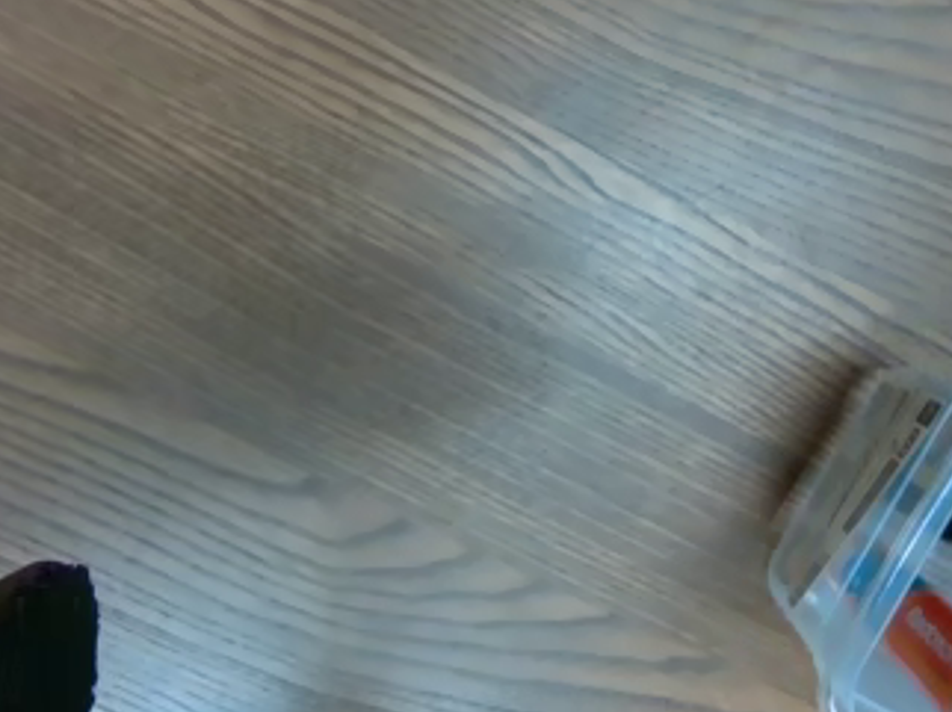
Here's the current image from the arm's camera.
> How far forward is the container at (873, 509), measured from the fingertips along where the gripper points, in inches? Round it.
Approx. 8 inches
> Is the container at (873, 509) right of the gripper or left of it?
Right
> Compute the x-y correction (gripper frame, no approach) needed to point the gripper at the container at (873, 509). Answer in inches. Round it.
Right 4 inches / down 6 inches
